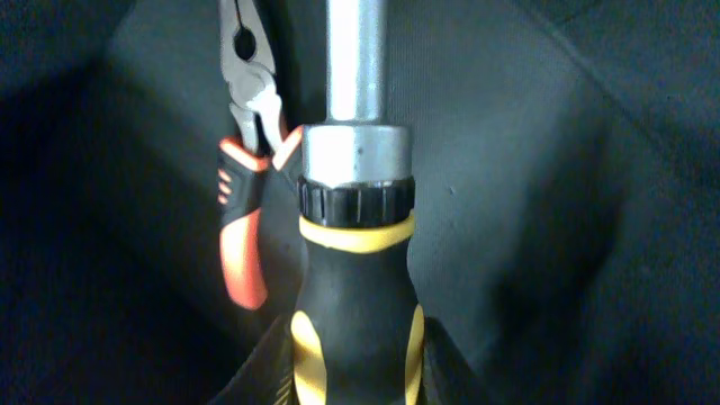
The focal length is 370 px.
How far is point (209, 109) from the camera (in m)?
0.143
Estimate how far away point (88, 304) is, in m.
0.131
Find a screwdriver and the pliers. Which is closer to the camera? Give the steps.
Screwdriver: pixel (358, 320), depth ≈ 6.9 cm
Pliers: pixel (245, 158), depth ≈ 12.9 cm
Comparison: 6.9 < 12.9
Closer to the camera: screwdriver
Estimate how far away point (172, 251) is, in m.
0.159
